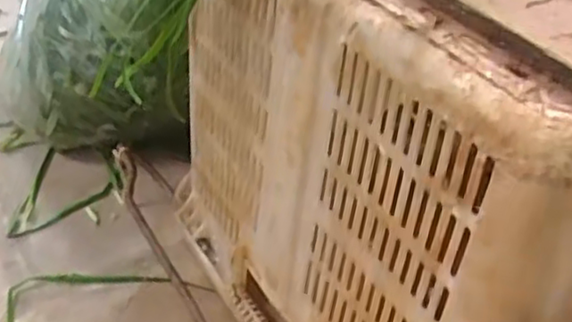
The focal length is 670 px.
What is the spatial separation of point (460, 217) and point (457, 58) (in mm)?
85

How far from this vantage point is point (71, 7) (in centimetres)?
68.8

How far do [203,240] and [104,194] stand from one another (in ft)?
0.45

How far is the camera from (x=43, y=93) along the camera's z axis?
2.438 feet

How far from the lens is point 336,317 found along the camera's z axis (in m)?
0.52

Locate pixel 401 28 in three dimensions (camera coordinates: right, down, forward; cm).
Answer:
(6.4, -7.3, 37.3)

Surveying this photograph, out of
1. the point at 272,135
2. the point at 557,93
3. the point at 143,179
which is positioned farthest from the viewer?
the point at 143,179

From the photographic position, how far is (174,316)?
2.138 ft

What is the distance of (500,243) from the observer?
34.4 centimetres

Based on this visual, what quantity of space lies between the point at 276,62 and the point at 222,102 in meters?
0.11

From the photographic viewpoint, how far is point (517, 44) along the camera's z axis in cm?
34.2

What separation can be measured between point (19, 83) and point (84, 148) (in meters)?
0.10

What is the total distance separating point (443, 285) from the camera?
0.40 m

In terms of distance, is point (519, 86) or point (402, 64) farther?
point (402, 64)

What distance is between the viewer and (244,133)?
552mm

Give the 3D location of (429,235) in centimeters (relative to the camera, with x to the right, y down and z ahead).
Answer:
(8.3, 4.3, 39.0)

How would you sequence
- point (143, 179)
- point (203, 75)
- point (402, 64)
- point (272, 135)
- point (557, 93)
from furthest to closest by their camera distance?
point (143, 179), point (203, 75), point (272, 135), point (402, 64), point (557, 93)

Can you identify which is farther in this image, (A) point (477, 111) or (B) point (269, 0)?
(B) point (269, 0)

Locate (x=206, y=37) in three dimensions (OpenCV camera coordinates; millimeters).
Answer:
(-67, -105, 566)

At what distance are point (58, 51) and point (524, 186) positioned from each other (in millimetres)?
549

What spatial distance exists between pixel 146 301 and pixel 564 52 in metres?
0.47

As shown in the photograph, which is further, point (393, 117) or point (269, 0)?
point (269, 0)

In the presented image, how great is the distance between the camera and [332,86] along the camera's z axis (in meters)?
0.43
